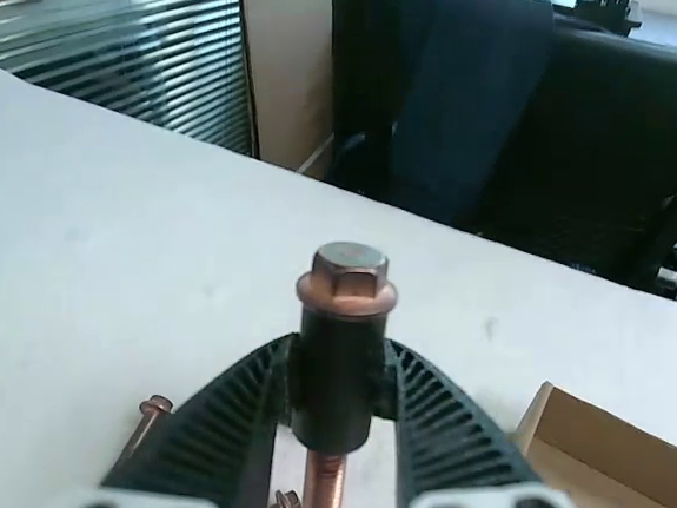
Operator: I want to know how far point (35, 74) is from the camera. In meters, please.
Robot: Roughly 1.072 meters
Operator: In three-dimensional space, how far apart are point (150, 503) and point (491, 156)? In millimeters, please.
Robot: Roughly 613 millimeters
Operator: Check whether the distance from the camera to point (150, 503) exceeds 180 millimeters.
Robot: No
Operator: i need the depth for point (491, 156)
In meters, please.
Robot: Roughly 0.631 meters
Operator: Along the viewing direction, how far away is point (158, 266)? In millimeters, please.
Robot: Roughly 451 millimeters
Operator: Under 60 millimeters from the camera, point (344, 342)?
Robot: No
